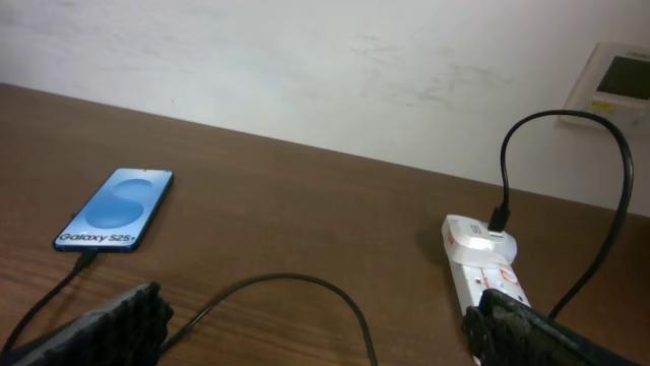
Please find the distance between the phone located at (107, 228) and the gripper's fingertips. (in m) 0.329
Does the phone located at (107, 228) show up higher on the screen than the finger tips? yes
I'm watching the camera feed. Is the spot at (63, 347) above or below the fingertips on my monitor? below
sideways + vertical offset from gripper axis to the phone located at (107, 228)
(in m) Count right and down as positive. -0.223, 0.112
